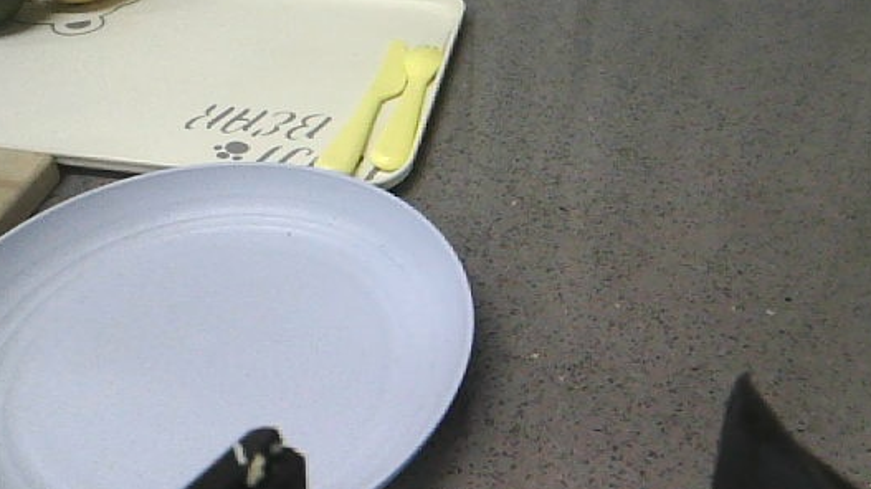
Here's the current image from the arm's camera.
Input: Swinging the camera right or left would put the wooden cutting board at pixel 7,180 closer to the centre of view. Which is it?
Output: left
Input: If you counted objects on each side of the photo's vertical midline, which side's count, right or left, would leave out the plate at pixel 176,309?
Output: right
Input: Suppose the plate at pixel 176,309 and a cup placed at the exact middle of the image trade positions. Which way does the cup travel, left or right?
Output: left
